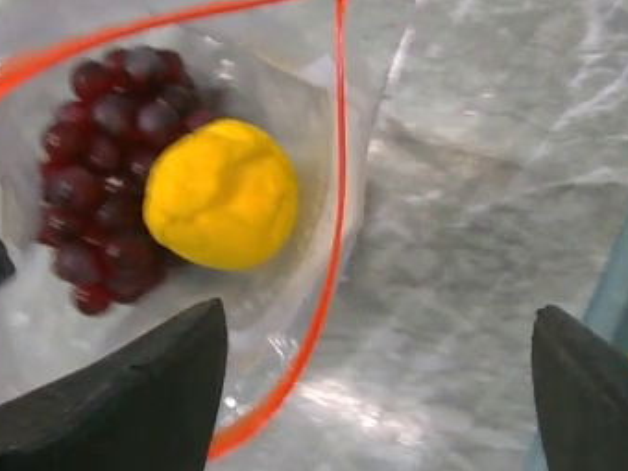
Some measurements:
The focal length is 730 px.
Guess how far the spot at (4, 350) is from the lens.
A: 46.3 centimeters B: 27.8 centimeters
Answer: A: 46.3 centimeters
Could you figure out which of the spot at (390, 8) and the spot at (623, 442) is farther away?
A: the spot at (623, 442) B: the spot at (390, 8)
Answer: B: the spot at (390, 8)
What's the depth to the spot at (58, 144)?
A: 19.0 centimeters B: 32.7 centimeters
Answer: B: 32.7 centimeters
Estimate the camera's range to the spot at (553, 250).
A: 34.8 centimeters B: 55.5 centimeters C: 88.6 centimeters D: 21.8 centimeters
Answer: A: 34.8 centimeters
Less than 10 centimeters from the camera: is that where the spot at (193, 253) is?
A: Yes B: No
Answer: B: No
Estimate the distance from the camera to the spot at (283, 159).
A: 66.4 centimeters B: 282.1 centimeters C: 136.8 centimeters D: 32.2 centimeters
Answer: D: 32.2 centimeters
